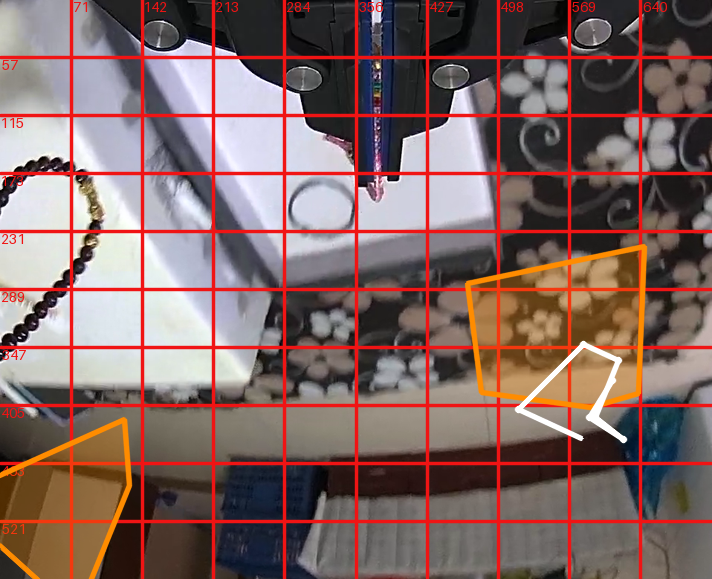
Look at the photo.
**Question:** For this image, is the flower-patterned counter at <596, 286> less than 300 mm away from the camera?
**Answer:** Nope.

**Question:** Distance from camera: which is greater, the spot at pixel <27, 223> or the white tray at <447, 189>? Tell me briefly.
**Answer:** I'd go with the white tray at <447, 189>.

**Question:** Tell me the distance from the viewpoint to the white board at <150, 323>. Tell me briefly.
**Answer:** The camera is 283 mm from the white board at <150, 323>.

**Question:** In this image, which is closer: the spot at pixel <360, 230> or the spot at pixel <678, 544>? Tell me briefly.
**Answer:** It looks like the spot at pixel <360, 230> is nearer.

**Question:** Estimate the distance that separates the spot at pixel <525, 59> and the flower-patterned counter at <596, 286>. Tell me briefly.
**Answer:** About 214 mm apart.

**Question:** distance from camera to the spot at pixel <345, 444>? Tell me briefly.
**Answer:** 1685 mm from the camera.

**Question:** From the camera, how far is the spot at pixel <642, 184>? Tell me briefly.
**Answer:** That's 278 mm.

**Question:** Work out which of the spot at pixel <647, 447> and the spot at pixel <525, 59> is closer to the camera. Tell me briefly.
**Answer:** The spot at pixel <525, 59>.

